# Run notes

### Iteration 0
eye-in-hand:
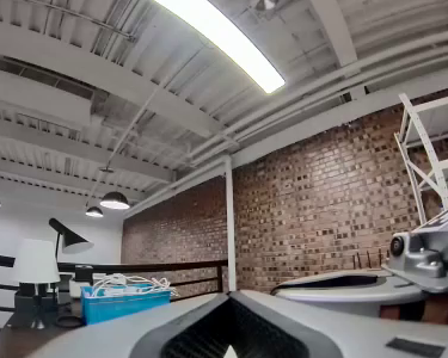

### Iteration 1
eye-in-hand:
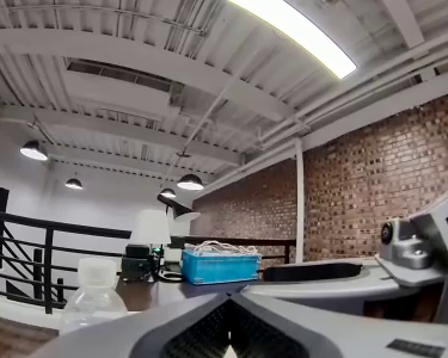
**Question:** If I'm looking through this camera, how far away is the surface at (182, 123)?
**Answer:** 10.6 ft

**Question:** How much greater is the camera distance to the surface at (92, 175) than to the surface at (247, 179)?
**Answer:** 2.1 ft

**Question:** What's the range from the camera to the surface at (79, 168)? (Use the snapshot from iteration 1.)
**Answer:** 14.2 ft

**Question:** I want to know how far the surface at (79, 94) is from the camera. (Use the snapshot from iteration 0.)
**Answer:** 5.3 ft

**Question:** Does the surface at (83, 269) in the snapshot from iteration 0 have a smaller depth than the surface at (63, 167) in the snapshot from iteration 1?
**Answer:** Yes

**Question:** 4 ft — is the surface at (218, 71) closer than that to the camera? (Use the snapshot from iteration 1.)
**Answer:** No

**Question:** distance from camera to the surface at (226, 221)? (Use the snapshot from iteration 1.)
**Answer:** 13.8 ft

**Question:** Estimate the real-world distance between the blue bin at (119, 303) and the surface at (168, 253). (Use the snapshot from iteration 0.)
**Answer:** 9.8 ft

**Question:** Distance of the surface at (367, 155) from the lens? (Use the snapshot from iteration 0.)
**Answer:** 5.3 ft

